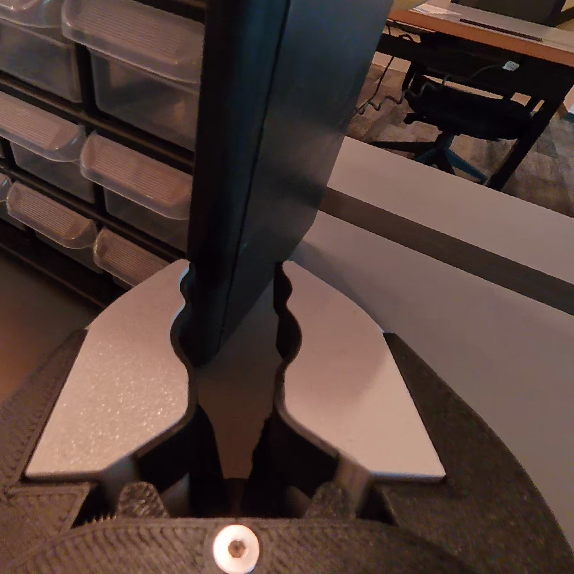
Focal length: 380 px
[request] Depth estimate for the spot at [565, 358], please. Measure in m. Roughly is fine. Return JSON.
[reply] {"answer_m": 0.29}
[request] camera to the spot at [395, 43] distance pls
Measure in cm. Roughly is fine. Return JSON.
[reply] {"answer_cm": 142}
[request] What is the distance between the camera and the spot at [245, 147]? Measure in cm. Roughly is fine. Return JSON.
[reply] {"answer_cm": 11}
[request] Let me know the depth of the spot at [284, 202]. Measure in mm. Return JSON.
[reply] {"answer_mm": 175}
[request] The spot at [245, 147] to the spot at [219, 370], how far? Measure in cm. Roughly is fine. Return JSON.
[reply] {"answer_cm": 13}
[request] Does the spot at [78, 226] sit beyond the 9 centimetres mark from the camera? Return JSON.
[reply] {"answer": true}
